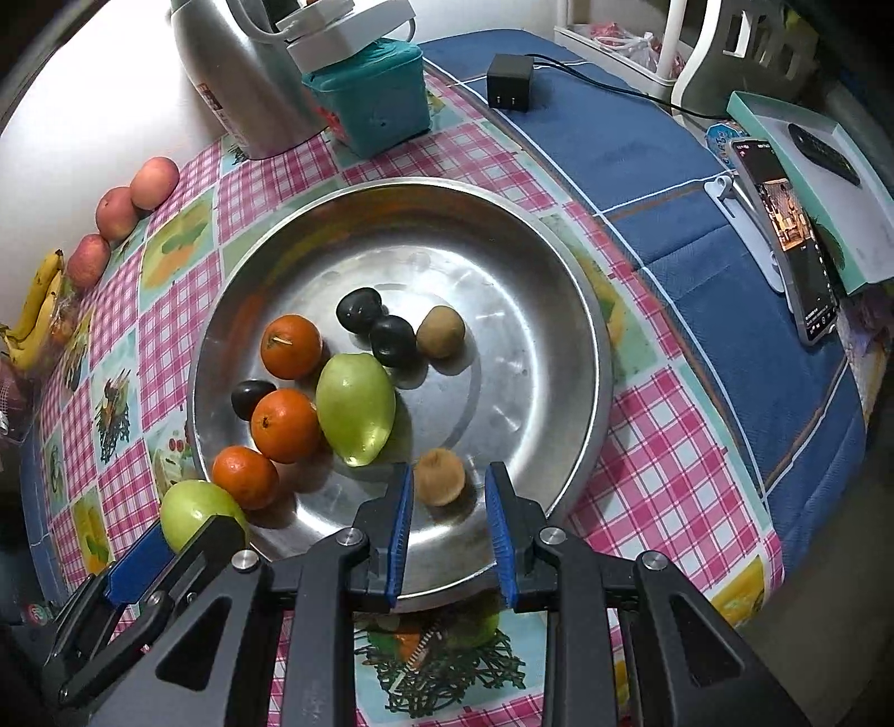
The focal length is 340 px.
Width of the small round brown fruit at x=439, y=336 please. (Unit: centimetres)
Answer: Something like 2.3 cm.
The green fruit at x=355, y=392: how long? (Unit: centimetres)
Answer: It measures roughly 5.1 cm.
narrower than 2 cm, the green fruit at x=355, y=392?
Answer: no
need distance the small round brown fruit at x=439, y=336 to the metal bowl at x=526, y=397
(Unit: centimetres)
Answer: About 5.2 cm apart.
